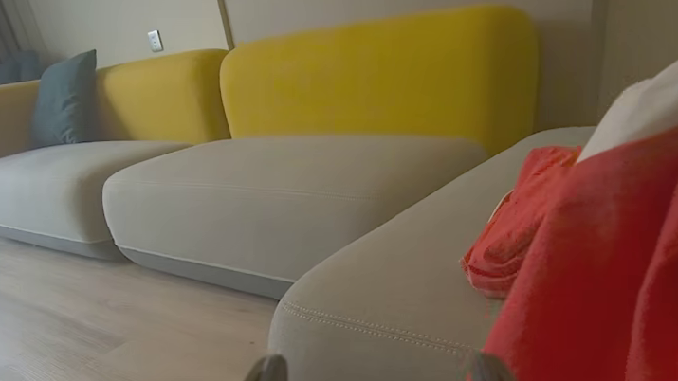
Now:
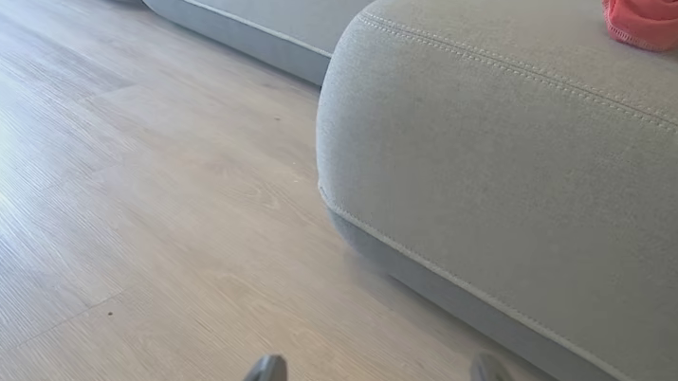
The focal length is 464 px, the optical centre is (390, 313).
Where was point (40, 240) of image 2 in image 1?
out of view
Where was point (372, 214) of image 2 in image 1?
out of view
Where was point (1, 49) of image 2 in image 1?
[11, 331]
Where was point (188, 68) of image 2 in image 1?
[172, 311]
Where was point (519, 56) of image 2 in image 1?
[406, 325]
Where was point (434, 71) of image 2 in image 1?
[346, 344]
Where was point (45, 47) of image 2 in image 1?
[49, 320]
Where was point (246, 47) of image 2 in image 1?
[219, 281]
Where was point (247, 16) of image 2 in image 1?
[215, 259]
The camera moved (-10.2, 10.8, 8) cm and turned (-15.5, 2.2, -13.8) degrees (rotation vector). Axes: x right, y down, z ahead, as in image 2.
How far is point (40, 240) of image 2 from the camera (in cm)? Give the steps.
Match in image 1: out of view, so can't triangulate
Depth by eye ≈ 67.1 cm
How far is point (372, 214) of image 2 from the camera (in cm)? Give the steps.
Match in image 1: out of view, so can't triangulate
Depth by eye ≈ 56.4 cm
